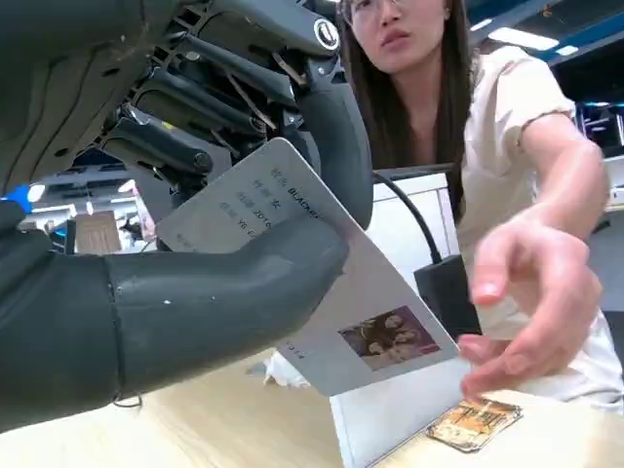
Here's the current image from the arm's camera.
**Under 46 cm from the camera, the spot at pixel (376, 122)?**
nope

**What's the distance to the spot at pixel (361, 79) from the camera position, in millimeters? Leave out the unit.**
658

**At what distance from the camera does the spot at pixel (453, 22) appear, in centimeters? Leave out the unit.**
60.6

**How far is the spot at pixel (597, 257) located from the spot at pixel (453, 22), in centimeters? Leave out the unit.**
287.9

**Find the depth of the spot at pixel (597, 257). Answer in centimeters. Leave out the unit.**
283.4

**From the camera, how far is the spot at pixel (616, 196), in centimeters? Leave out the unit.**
255.3

